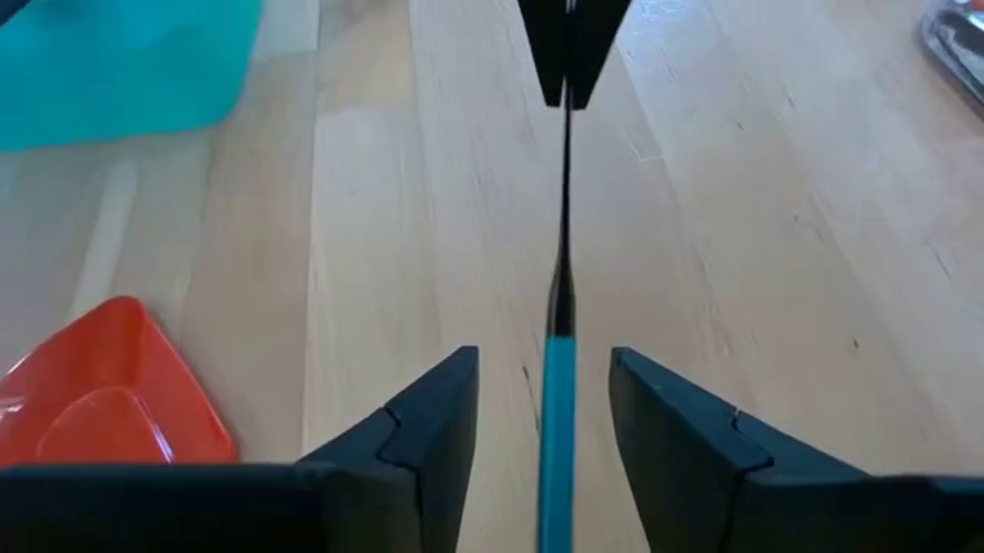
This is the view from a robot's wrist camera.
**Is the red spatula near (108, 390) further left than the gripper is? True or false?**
True.

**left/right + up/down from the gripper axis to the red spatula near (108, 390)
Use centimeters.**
left: 13.8, down: 3.4

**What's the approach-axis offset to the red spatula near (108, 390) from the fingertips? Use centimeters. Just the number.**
4.2

